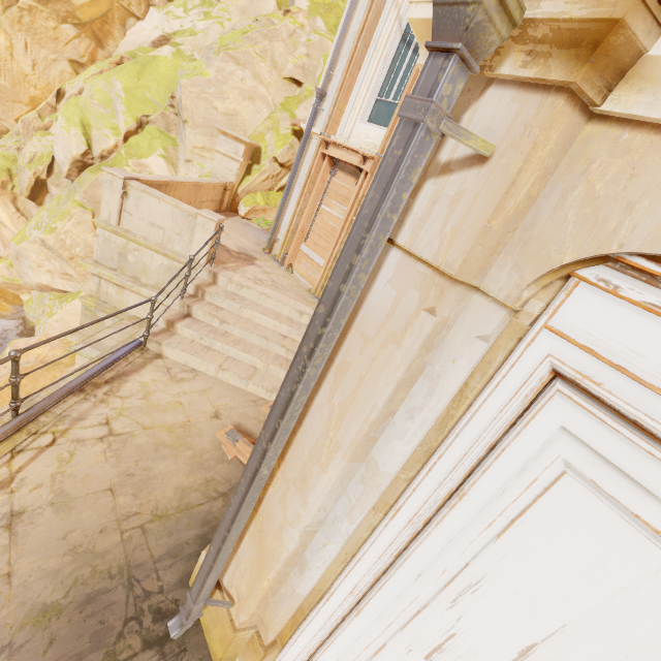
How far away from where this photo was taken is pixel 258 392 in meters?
6.11

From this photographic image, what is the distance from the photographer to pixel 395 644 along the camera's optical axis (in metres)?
2.05

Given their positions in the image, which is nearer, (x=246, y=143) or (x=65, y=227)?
(x=246, y=143)

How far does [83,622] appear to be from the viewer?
110 inches

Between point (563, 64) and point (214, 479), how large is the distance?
16.1 ft

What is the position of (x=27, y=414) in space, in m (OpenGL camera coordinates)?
(-3.64, -1.01, -3.97)

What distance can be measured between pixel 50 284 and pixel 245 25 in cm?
1357

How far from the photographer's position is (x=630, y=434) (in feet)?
4.05

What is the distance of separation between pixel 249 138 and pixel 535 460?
45.7 ft

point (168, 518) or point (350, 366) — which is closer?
point (350, 366)

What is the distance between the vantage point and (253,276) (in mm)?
8250

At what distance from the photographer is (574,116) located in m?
1.18

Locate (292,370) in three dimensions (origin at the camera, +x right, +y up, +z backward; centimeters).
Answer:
(-19, -21, -171)

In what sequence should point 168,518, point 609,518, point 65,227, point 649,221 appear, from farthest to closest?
point 65,227 → point 168,518 → point 609,518 → point 649,221

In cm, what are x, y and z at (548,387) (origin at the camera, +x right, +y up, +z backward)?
(95, -25, -144)

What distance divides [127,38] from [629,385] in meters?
21.0

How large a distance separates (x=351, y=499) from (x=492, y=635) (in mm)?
911

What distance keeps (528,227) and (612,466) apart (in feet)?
3.29

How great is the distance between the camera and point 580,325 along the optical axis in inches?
50.6

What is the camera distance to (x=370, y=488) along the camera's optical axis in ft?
6.33

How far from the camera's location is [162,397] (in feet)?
17.0

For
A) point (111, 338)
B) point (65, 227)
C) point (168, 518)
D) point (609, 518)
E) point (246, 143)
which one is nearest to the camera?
point (609, 518)

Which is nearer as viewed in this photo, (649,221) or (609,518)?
(649,221)
